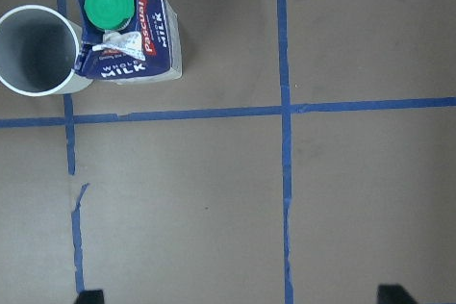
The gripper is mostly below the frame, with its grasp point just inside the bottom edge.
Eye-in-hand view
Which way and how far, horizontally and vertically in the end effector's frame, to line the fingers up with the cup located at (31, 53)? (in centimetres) 19.9 cm to the left, 11.0 cm up.
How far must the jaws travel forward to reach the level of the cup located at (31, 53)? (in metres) 0.333 m.
